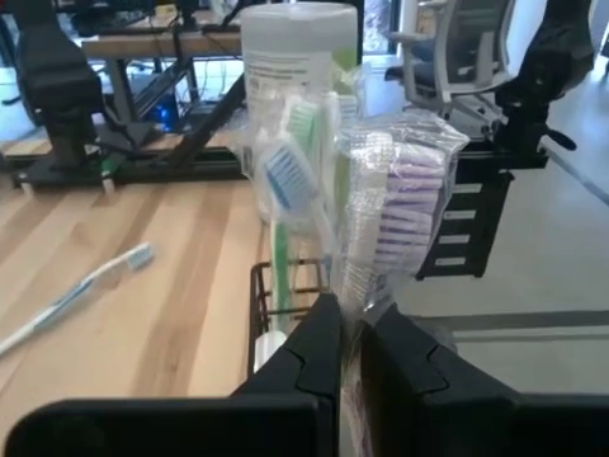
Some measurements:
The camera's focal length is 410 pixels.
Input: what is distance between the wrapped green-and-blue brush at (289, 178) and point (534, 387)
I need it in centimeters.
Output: 132.5 cm
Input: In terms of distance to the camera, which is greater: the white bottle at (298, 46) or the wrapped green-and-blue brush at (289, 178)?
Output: the white bottle
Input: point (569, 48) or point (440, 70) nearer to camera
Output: point (569, 48)
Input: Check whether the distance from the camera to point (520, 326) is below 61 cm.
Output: no
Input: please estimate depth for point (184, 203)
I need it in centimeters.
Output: 50.9 cm
